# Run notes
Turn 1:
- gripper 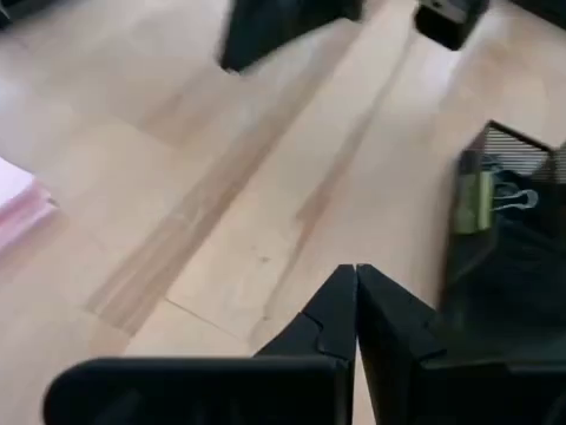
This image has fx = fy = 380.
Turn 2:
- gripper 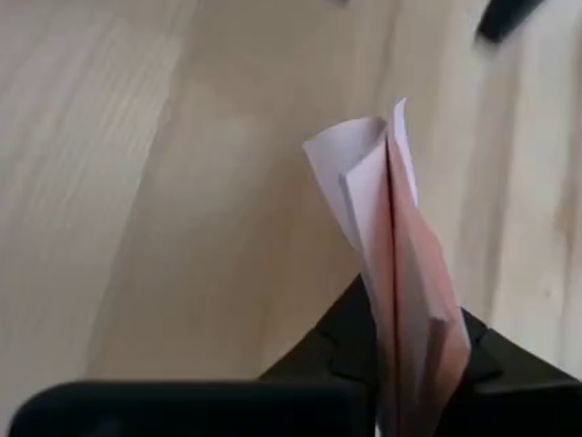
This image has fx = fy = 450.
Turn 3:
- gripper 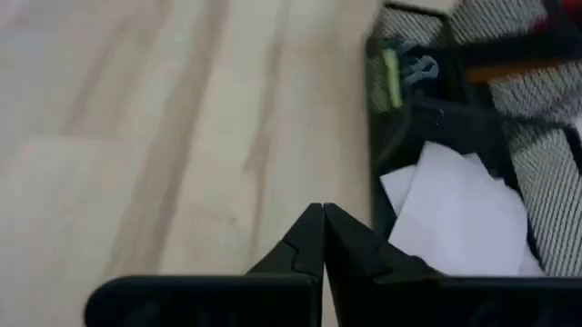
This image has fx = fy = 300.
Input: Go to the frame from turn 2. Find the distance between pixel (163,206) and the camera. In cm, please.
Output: 12.5 centimetres
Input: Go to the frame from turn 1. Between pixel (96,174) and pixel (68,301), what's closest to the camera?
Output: pixel (68,301)
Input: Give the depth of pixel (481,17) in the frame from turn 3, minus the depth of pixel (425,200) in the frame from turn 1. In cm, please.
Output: -5.1 centimetres
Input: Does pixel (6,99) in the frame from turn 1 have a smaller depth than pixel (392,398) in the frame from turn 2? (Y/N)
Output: N
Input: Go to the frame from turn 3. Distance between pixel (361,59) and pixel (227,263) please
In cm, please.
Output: 18.1 centimetres
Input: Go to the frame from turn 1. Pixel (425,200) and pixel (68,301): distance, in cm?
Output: 20.6 centimetres
